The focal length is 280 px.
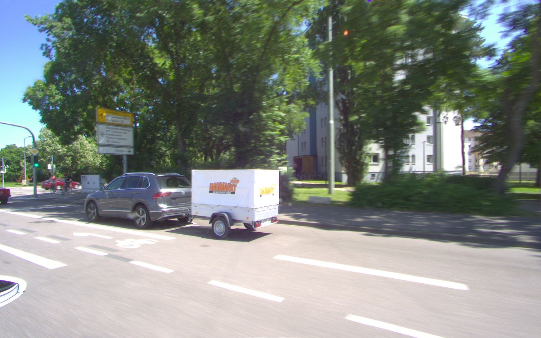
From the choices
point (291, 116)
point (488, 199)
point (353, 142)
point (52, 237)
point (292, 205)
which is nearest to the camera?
point (52, 237)

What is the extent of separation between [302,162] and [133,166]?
28.5 metres

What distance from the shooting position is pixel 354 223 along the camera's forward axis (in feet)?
27.3

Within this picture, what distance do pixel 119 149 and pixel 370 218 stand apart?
16.2 metres

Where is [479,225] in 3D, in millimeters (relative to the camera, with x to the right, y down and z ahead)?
(5728, 1352, 7594)

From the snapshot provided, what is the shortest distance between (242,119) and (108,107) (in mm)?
12076

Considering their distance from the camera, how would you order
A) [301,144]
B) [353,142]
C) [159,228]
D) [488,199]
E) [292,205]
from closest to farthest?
[159,228] → [488,199] → [292,205] → [353,142] → [301,144]

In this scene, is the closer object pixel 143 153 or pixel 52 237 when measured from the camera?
pixel 52 237

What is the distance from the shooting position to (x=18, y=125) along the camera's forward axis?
20.7 m

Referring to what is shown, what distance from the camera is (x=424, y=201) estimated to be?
32.6 feet

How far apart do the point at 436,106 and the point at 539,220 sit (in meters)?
6.72

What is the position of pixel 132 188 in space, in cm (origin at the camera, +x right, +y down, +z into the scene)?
(-428, 44, 856)

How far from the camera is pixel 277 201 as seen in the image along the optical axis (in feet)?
22.9

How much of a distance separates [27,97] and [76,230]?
48.9 ft

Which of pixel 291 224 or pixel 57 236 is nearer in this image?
pixel 57 236

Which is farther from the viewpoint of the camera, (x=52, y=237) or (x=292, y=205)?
(x=292, y=205)

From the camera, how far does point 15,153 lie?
7934cm

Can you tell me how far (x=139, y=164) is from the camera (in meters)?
19.5

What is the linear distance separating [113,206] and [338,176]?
1189 inches

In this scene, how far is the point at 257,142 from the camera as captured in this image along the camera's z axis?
1535cm

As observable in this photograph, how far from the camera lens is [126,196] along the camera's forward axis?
8.56m

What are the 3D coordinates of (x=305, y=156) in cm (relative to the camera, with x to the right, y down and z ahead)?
(504, -249, 4045)

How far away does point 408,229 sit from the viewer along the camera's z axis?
7.41 metres
